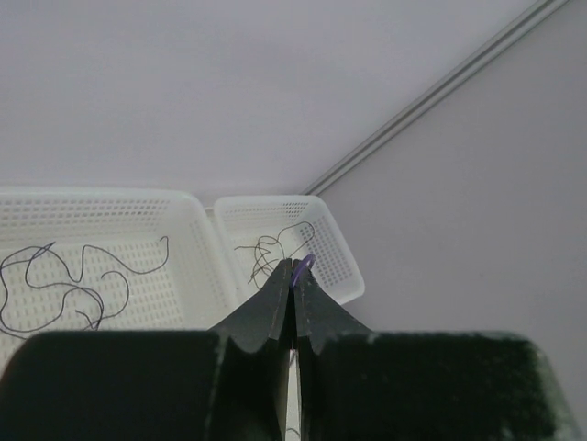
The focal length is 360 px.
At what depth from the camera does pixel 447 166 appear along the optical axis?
764 mm

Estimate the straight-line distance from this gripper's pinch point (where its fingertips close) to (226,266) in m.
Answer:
0.48

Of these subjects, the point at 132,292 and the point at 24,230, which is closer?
the point at 24,230

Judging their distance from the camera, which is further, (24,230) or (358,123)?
(358,123)

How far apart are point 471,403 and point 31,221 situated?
1.959 ft

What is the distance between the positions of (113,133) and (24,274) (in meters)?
0.24

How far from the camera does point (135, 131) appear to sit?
1.536 feet

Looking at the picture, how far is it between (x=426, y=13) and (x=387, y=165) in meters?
0.38

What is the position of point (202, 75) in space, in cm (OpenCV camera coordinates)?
(-9.7, -18.1, 43.0)

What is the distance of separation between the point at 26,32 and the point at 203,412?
0.38m

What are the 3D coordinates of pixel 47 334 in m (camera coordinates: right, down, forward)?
(-0.023, 0.010, 0.036)

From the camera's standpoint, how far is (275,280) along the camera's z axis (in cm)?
11.8

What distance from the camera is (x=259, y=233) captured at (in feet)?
2.81

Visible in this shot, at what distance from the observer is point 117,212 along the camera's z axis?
58.0 cm

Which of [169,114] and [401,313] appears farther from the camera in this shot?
[401,313]

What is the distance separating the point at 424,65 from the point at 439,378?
0.73 m

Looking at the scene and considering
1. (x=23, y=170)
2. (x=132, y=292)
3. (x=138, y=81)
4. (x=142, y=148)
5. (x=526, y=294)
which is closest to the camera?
(x=138, y=81)

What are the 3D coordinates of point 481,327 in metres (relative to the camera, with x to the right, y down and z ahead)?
(0.418, 0.209, 0.746)

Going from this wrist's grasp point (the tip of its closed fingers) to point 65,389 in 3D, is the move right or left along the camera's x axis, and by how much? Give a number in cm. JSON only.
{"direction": "left", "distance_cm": 1.7}

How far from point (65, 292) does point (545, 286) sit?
821 millimetres

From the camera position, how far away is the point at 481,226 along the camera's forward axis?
729mm

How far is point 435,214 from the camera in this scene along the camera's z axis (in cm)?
79.1

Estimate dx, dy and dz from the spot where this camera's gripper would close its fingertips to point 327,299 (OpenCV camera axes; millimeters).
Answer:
(14, 3, -49)

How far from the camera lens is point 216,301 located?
1.987 ft

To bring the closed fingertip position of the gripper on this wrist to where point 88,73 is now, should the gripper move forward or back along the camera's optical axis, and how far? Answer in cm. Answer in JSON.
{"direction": "forward", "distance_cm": 21.1}

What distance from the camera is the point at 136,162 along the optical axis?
0.53 meters

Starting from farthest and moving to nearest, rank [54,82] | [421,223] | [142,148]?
1. [421,223]
2. [142,148]
3. [54,82]
